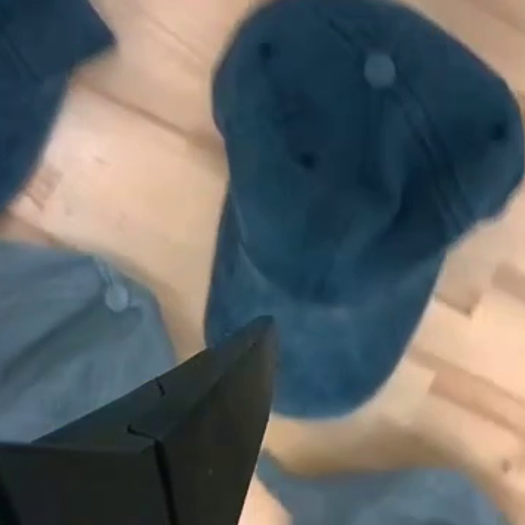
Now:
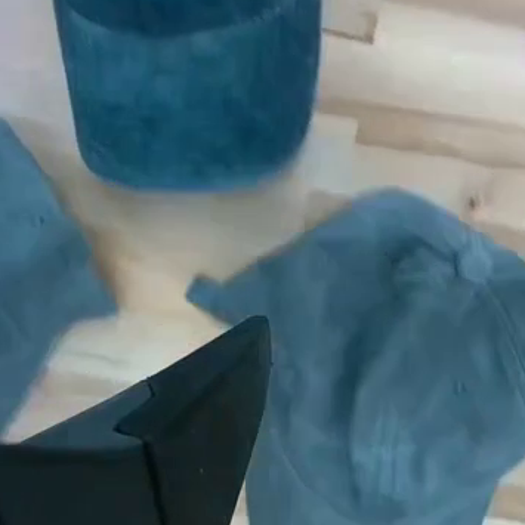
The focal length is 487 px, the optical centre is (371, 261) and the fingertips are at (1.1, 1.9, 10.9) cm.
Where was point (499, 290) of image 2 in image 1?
out of view
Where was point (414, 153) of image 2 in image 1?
[472, 412]
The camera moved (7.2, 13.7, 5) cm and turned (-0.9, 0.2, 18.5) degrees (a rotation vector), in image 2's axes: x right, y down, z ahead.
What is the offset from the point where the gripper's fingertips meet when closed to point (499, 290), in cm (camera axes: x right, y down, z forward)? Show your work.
Match in image 1: out of view, so can't triangulate
Depth ≈ 23.9 cm
Right of the camera = (x − centre x) × depth / focal length = (499 − 371) × 23.9 / 487 = 6.3 cm
Down from the camera = (y − centre y) × depth / focal length = (290 − 261) × 23.9 / 487 = 1.4 cm
Offset = (right, down, depth) − fingertips = (6.3, 1.4, 23.9) − (1.1, 1.9, 10.9) = (5.2, -0.5, 13.0) cm
Between the fingers? no
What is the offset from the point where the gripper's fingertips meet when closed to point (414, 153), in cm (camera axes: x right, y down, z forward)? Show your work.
Match in image 1: (472, 412)
Lens distortion: small
Corrected for the turn = (472, 412) rotated by (0.9, -0.2, -18.5) degrees = (511, 364)
Disparity in y = 364 − 153 = 211 px
Pixels from centre = 364 − 261 = 103 px
Depth = (focal length × move down − pixels from centre × move ahead) / disparity = (487 × 13.7 − 103 × 5) / 211 = (6671.9 − 515) / 211 = 6156.9 / 211 = 29.2 cm
Right of the camera = (x − centre x) × depth / focal length = (414 − 371) × 29.2 / 487 = 2.6 cm
Down from the camera = (y − centre y) × depth / focal length = (153 − 261) × 29.2 / 487 = -6.5 cm
Offset = (right, down, depth) − fingertips = (2.6, -6.5, 29.2) − (1.1, 1.9, 10.9) = (1.5, -8.4, 18.3) cm
Between the fingers? no
